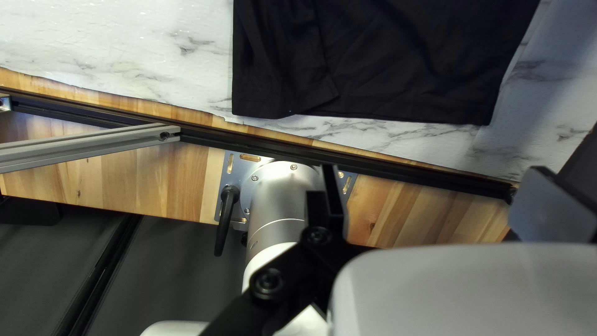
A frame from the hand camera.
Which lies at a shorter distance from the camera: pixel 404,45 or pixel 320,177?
Pixel 404,45.

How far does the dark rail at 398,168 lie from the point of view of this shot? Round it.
~18 in.

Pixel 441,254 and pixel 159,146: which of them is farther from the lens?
Pixel 159,146.

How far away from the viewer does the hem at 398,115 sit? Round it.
~16 in.

